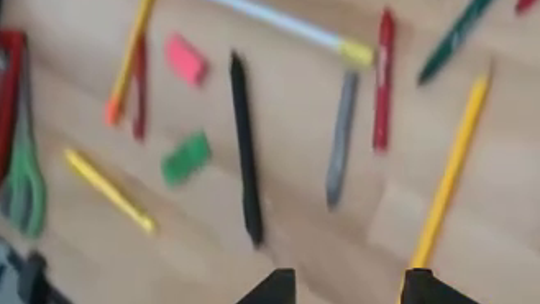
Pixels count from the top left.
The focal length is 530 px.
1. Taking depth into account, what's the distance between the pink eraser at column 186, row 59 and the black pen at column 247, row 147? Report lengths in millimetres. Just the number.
95
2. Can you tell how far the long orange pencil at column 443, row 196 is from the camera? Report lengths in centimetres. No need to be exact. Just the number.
30
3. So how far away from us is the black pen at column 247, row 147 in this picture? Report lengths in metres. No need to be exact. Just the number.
0.39
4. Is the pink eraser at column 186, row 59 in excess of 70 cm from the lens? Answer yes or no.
No.
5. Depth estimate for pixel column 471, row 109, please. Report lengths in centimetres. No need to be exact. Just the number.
30
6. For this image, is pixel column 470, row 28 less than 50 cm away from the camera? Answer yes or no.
Yes.
